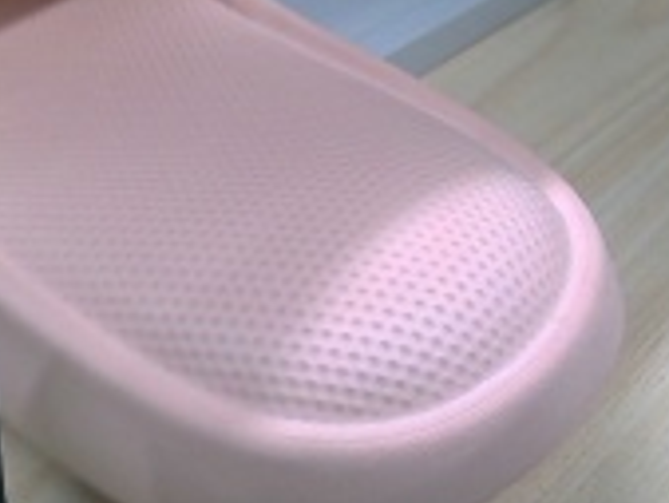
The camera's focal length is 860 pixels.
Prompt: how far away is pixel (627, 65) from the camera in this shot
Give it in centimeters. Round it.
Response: The camera is 23 cm from pixel (627, 65).

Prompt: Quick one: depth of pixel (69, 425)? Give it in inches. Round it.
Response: The camera is 5 in from pixel (69, 425).

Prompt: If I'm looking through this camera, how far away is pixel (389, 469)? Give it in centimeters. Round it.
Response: About 11 cm.

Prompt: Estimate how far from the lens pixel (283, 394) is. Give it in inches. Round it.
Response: 5 in, roughly.

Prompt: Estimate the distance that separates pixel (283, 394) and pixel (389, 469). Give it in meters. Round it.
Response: The distance is about 0.02 m.

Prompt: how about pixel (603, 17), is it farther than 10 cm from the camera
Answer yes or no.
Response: Yes.

